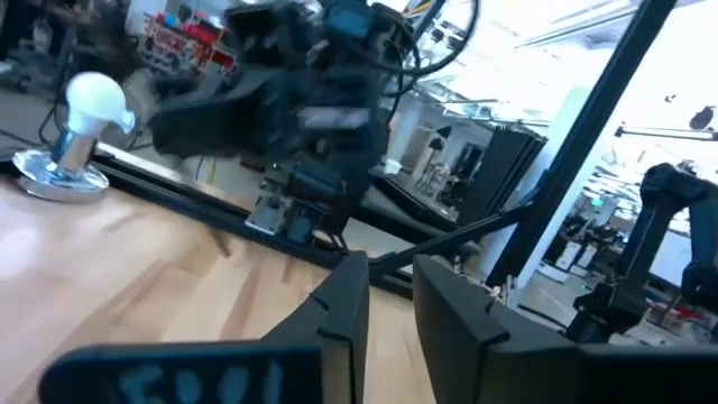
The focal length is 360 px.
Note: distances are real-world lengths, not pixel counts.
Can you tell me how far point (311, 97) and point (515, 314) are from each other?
0.20 m

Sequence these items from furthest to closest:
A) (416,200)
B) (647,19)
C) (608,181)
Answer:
(608,181) → (416,200) → (647,19)

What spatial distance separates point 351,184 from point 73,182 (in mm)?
561

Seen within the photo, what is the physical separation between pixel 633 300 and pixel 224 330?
701mm

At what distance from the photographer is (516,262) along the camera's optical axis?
61.5 cm

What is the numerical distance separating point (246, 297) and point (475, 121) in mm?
4556

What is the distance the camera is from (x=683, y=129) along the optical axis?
370.9 cm

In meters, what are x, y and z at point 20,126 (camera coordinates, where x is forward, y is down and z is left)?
(2.546, -0.559, 2.417)

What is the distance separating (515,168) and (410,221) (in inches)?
124.53

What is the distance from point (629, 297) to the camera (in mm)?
658

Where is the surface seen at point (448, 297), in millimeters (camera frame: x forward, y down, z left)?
(76, 19, -18)

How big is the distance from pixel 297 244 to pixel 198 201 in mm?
171

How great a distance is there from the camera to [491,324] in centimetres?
6.5

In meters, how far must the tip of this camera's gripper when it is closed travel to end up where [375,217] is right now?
0.82

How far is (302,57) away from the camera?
0.26 m

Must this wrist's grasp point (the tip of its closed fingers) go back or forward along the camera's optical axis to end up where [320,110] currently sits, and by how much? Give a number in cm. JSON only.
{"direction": "forward", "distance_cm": 12.8}

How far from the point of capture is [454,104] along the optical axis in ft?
14.82

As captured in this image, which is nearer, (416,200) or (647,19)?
(647,19)

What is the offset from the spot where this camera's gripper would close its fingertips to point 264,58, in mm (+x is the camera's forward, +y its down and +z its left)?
(149, -124, 80)

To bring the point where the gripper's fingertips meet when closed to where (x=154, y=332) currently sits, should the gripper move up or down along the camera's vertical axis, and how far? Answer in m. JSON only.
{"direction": "down", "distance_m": 0.092}

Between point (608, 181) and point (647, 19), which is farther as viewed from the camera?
point (608, 181)

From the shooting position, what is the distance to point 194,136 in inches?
8.02

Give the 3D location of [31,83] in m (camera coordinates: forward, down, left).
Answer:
(3.189, -1.078, 2.928)

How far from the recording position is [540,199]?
59.2 centimetres

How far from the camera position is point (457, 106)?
4.52 m

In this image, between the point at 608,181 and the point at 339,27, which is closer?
the point at 339,27

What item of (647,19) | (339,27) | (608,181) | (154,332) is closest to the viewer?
(339,27)
